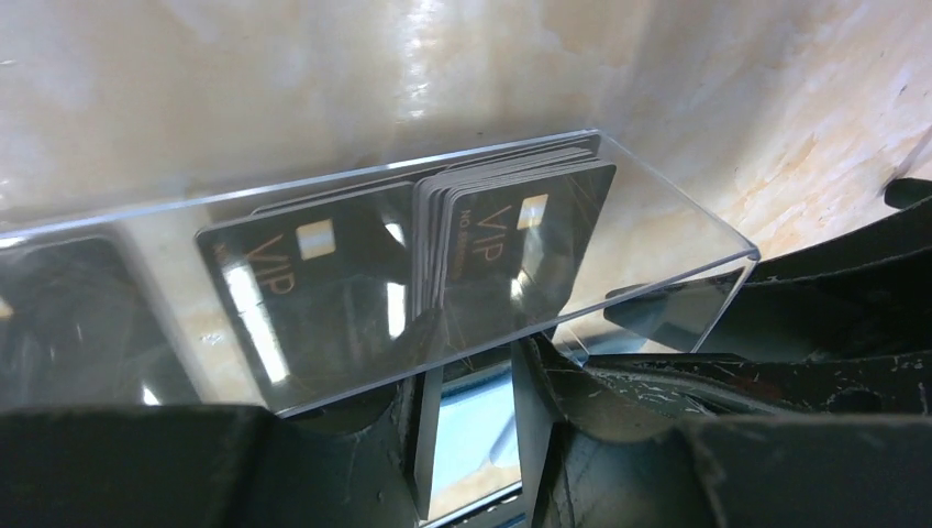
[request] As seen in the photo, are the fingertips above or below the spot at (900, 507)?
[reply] In the photo, the fingertips are above the spot at (900, 507).
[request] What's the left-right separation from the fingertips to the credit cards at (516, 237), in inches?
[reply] Should be 0.5 in right.
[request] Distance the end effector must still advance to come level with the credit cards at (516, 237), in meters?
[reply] Looks like 0.024 m.
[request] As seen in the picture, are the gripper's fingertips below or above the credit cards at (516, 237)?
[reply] The gripper's fingertips appear below the credit cards at (516, 237) in the picture.
